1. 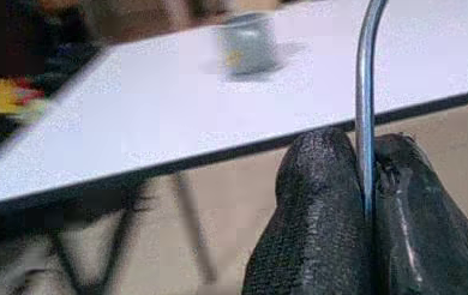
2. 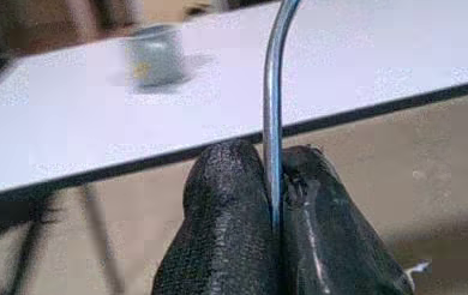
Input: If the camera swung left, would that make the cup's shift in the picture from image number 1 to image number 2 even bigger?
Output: No
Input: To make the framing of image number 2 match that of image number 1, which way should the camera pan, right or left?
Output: Left
